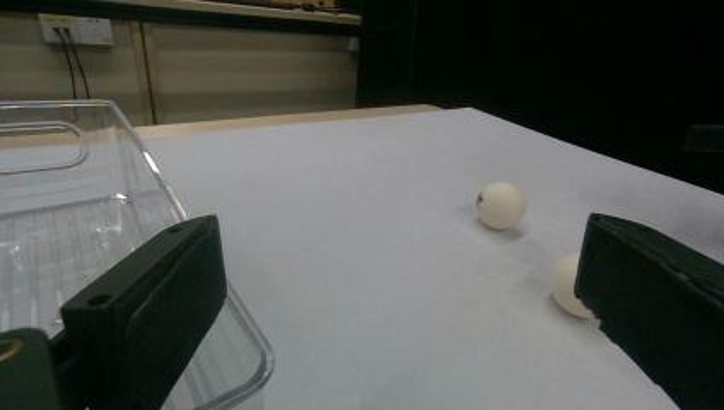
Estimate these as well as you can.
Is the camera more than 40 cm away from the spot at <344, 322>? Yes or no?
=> no
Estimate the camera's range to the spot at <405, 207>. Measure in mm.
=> 331 mm
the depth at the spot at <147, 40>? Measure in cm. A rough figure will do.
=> 126 cm
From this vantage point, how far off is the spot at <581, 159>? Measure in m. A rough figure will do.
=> 0.51 m
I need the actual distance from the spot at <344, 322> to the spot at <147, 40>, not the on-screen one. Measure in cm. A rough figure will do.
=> 143 cm
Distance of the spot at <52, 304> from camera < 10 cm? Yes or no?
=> no
